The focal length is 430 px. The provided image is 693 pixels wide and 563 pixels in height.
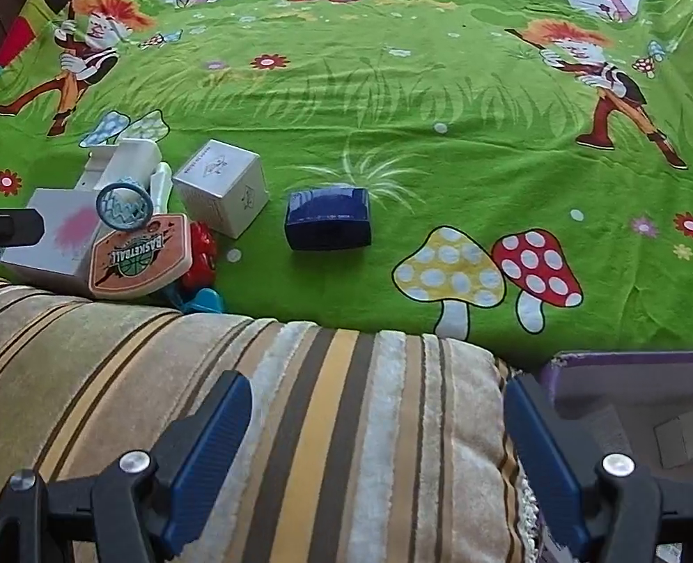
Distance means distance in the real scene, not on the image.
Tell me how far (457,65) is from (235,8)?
31.2cm

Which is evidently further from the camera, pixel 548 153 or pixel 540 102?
pixel 540 102

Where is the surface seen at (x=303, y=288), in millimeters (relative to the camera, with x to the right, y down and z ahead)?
(-25, 4, 246)

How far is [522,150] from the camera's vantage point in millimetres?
293

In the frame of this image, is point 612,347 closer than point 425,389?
No

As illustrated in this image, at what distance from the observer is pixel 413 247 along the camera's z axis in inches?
10.07

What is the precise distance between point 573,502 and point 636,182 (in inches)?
11.87

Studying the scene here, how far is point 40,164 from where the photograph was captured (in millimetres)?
328

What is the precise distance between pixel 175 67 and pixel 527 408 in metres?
0.448

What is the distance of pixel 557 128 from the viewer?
1.001ft

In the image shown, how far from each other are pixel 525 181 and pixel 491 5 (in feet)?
1.069

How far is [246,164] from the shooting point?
24.4cm

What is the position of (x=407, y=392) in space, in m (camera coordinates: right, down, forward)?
(0.023, 0.043, 0.161)

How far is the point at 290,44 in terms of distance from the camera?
1.284ft

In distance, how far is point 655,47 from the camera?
1.124 ft

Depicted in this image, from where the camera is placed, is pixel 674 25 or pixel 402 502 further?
pixel 674 25

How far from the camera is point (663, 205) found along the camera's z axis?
0.260m
